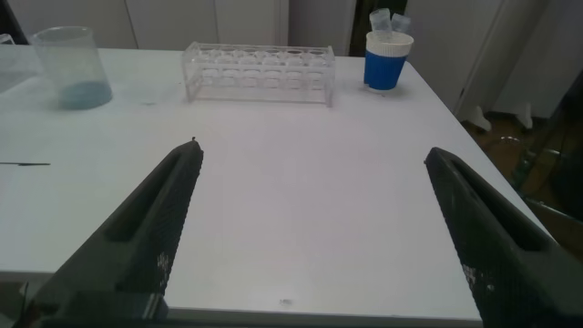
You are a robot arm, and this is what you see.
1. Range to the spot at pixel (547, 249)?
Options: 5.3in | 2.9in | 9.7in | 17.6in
2.9in
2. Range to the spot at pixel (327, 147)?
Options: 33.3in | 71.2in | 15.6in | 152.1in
15.6in
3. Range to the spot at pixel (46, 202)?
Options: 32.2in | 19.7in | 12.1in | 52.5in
12.1in
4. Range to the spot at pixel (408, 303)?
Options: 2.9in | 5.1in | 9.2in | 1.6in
9.2in
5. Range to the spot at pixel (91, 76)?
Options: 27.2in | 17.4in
17.4in
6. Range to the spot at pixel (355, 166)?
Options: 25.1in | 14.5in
14.5in
